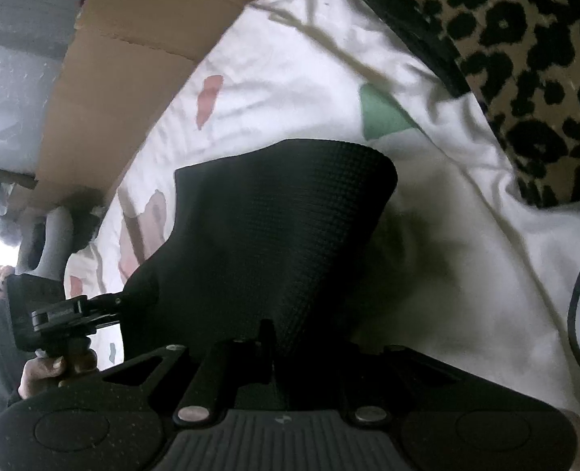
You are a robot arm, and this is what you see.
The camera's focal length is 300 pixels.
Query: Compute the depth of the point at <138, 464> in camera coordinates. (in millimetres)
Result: 35 mm, roughly.
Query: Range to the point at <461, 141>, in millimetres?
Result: About 127 mm from the camera.
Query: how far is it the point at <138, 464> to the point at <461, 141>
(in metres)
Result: Best guess: 0.168 m.
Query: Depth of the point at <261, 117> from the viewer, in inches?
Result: Roughly 9.9 in.
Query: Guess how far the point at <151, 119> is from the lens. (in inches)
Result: The camera is 19.7 in from the point at <151, 119>.
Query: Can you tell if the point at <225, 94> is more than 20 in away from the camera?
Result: no
